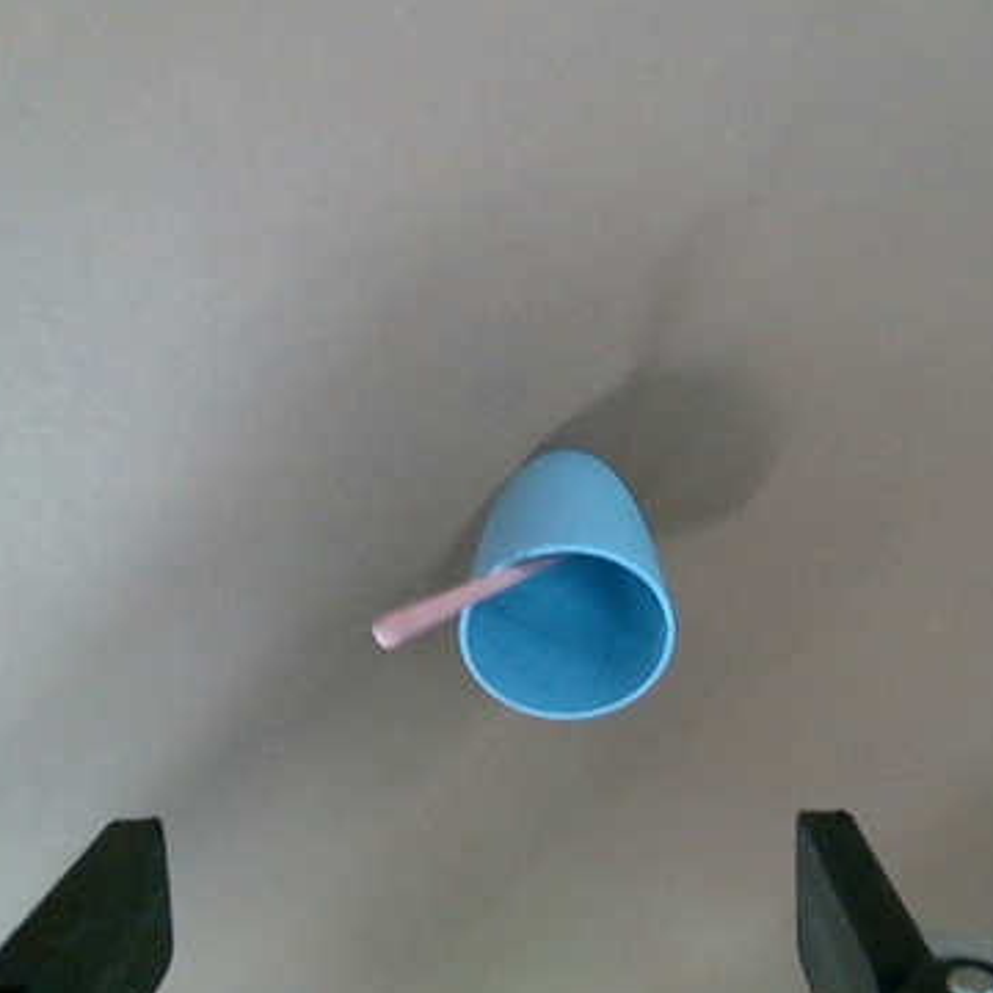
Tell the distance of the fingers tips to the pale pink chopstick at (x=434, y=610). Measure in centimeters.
14.4 centimeters

